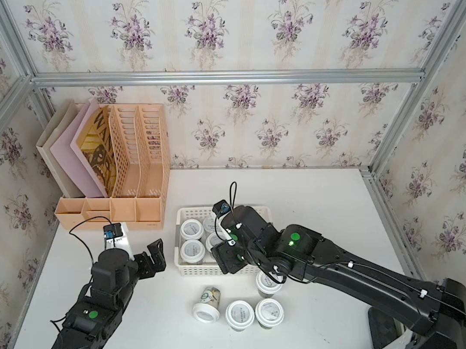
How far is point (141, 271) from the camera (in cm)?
70.2
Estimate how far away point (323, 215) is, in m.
1.086
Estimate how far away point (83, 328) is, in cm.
54.2
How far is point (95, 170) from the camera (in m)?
0.976
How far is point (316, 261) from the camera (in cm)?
49.4
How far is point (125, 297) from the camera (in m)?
0.629
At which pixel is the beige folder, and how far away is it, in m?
(65, 182), 0.963 m
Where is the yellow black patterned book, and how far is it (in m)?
(103, 166), 1.033 m
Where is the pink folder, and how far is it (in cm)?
(77, 168), 93.6 cm
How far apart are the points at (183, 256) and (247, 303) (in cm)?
22.2
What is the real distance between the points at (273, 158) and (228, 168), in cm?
18.2
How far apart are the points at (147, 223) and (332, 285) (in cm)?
66.6
